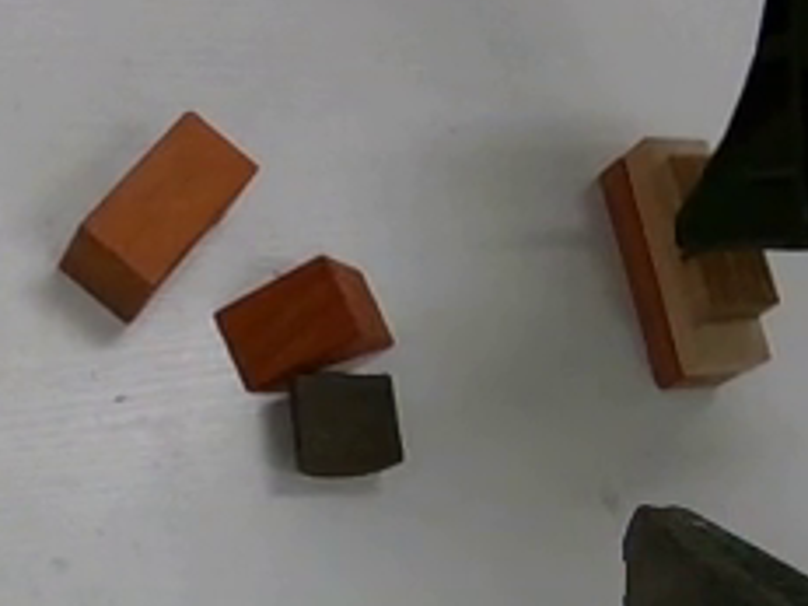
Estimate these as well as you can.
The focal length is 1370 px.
Suppose the picture is mirrored left-to-right. Is the dark block at (344, 415) then to the left or right of the orange-brown block at (190, 180)?

Left.

If the image were rotated 90 degrees counterclockwise, would the orange-brown block at (190, 180) be above or below the dark block at (344, 415)?

Below.

